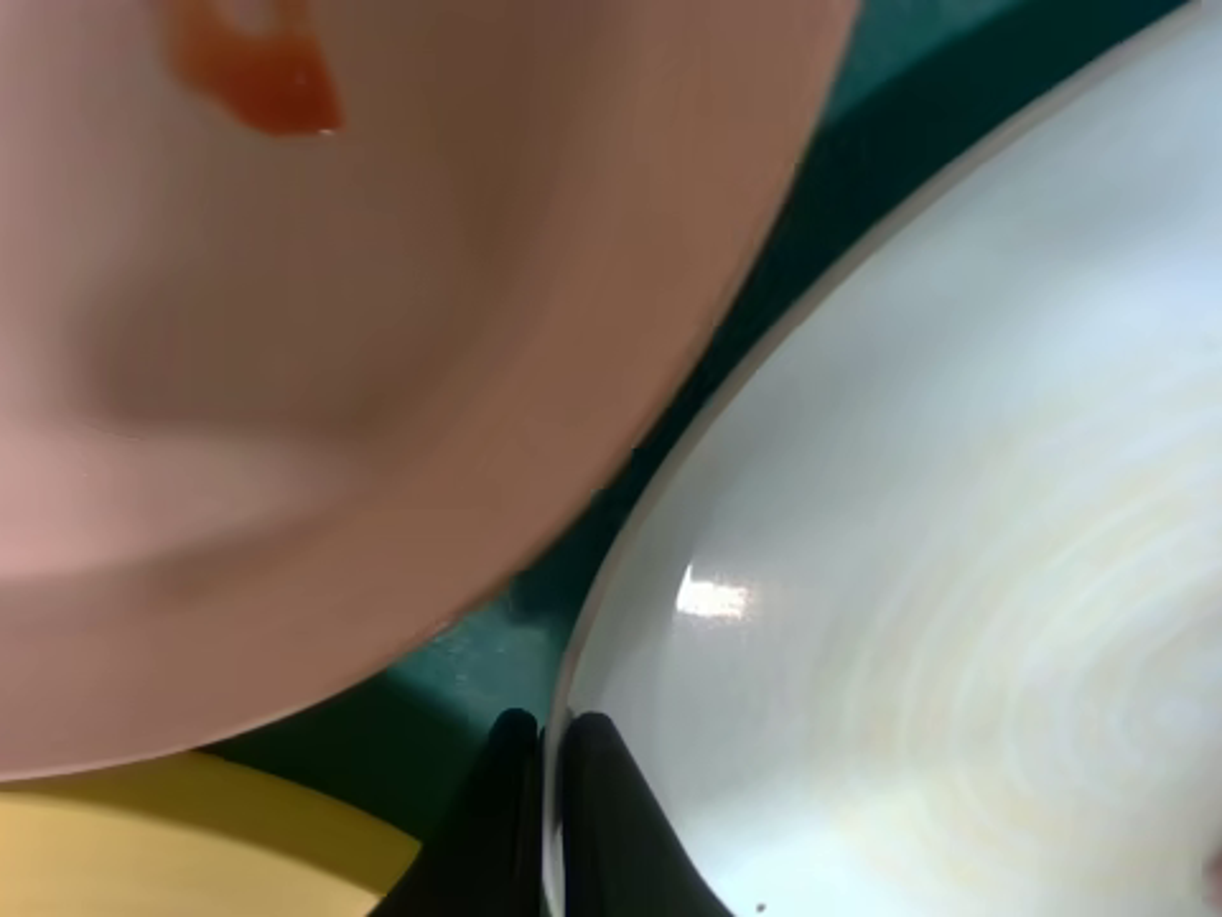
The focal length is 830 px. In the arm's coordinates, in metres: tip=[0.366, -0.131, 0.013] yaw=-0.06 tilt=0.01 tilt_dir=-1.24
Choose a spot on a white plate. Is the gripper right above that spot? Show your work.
White plate: pixel (971, 627)
Spot straight below the gripper: (547, 661)
Offset right in the image ≈ 0.055 m
Offset up in the image ≈ 0.006 m
Image right, in the arm's axes = (cos(yaw), sin(yaw)) = (cos(-0.06), sin(-0.06)) = (0.998, -0.060)
Image up, in the arm's axes = (-sin(yaw), cos(yaw)) = (0.060, 0.998)
Move = offset right * image right + offset up * image up = 0.055 * (0.998, -0.060) + 0.006 * (0.060, 0.998) = (0.055, 0.003) m
New position = tip + move = (0.366, -0.131) + (0.055, 0.003) = (0.421, -0.128) m
Length of the move = sqrt(0.055^2 + 0.003^2) = 0.055 m
Lined up (within 0.02 m)? 0.055 >= 0.02, so no
